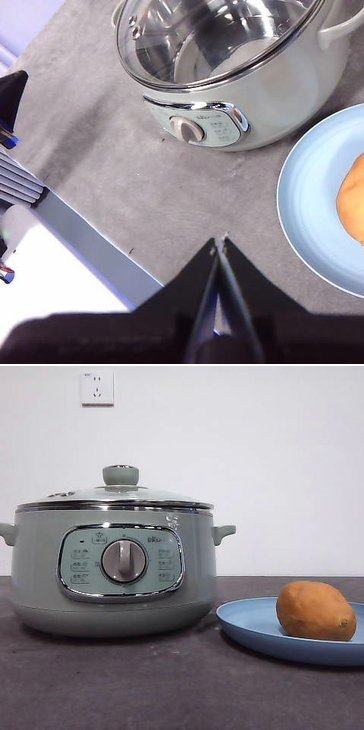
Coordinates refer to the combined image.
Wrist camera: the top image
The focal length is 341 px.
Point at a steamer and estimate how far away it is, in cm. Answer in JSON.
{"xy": [274, 83], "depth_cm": 31.6}
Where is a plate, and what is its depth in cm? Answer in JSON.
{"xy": [311, 213], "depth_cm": 35.8}
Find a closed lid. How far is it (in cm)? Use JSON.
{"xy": [214, 37], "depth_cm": 46.1}
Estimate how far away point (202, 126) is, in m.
0.352
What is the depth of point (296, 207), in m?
0.364
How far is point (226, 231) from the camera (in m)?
0.394
